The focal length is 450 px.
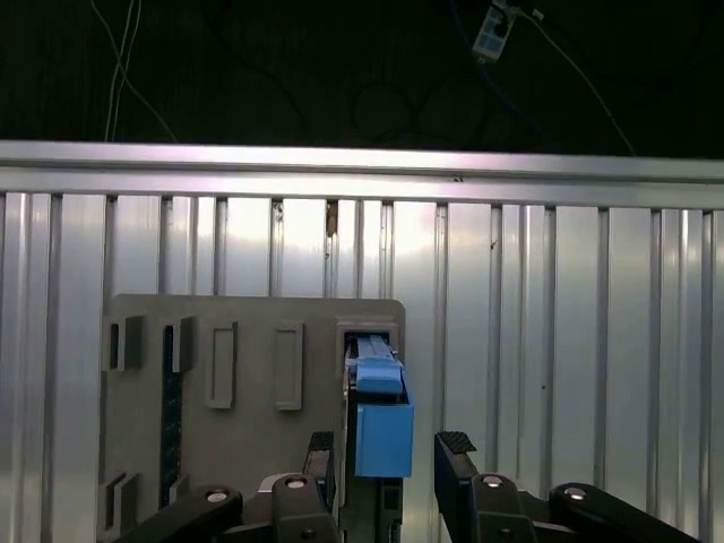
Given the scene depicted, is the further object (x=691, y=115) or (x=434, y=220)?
(x=691, y=115)

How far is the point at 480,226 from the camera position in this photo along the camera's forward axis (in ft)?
1.072

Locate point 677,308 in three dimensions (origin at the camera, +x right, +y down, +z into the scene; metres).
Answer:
(0.235, 0.023, 0.328)

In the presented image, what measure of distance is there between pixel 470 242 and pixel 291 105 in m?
0.925

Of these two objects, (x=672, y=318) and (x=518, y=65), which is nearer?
(x=672, y=318)

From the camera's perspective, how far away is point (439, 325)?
32.7cm

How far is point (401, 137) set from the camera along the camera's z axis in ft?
3.688

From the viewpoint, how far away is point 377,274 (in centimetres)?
32.4

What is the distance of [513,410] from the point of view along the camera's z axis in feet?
1.066

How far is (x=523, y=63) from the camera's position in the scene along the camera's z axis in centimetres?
114.3

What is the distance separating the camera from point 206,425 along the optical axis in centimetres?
31.2

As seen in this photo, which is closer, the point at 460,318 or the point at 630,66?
the point at 460,318

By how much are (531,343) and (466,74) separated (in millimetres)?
998

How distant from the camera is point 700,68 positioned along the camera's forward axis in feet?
3.782

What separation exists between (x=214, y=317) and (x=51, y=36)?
1238 millimetres

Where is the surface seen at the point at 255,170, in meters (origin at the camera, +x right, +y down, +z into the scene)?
(-0.075, -0.077, 0.325)

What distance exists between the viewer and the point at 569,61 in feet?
3.764

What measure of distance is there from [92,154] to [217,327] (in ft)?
0.517

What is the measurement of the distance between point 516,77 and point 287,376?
3.646ft

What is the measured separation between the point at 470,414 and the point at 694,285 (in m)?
0.192

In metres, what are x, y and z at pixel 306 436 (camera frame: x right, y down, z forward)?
(-0.037, 0.111, 0.312)
